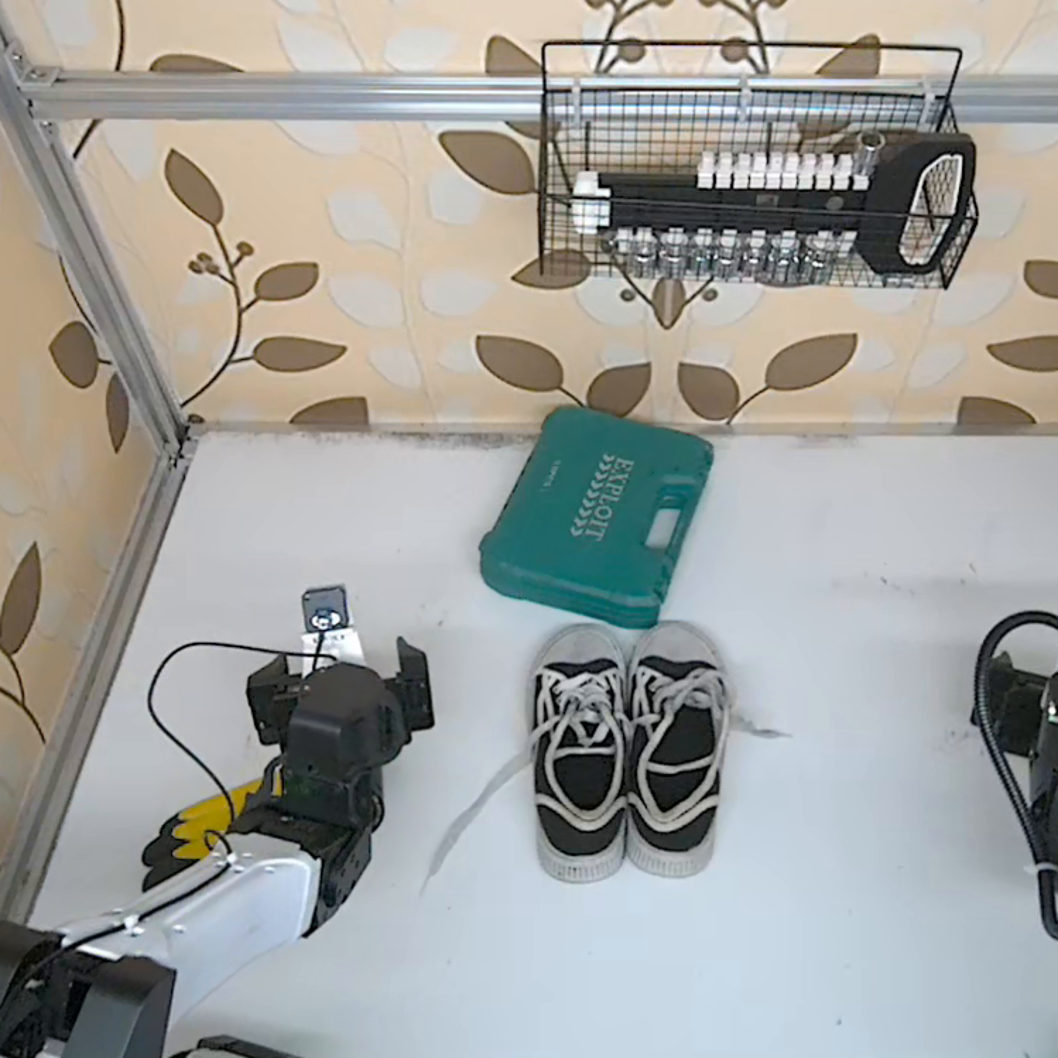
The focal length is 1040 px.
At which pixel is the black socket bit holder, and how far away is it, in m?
(899, 205), 0.856 m
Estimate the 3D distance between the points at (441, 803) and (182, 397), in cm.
62.6
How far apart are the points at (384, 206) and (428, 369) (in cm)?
21.0
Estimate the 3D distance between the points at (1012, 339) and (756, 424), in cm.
30.1
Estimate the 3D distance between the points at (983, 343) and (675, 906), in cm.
70.5
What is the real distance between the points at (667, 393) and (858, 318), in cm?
23.3
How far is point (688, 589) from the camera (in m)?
1.11
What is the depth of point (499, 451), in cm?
121.4
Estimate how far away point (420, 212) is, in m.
1.04
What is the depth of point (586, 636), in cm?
101.5
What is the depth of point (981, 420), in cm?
125.2
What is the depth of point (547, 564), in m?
1.05
